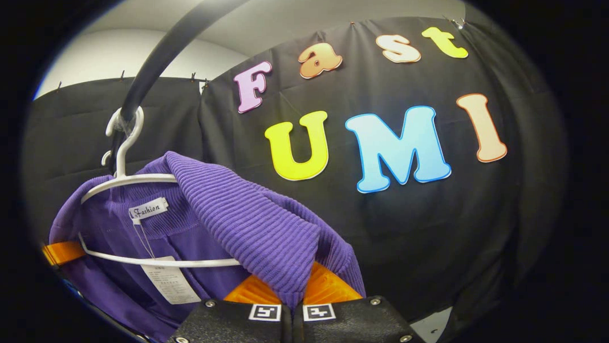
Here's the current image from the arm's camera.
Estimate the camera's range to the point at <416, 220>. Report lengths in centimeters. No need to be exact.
53

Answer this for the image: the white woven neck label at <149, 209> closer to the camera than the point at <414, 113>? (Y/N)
Y

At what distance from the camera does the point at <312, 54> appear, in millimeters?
719

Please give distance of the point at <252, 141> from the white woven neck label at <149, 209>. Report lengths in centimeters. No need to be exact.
78

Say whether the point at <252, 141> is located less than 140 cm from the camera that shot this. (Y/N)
Y

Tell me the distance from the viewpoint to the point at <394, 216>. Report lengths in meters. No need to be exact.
0.56

